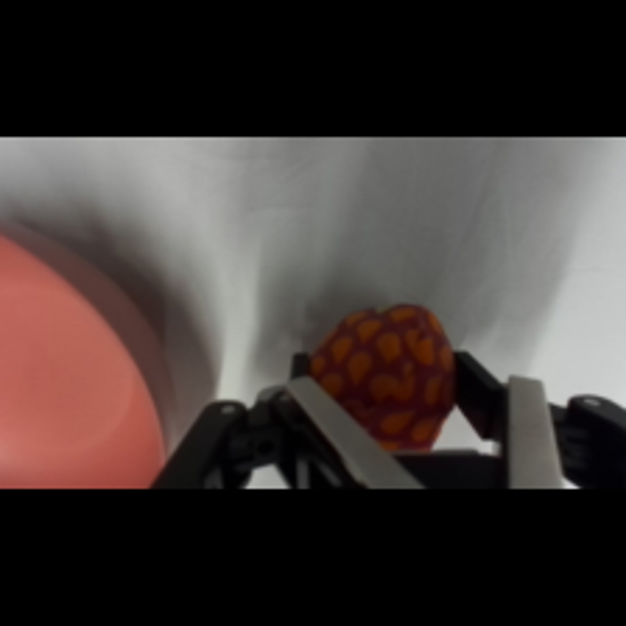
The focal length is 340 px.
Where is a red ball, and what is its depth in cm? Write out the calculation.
Pixel: (392, 370)
Opposite edges: (344, 319), (446, 416)
Size in pixels = √((446 - 344)² + (416 - 319)²) = 141 px
True size ≈ 5.2 cm
Distance from the camera = focal length × true size / size in pixels = 340 × 5.2 / 141 = 12.5 cm
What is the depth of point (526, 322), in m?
0.17
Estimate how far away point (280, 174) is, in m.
0.15
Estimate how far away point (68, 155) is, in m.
0.15
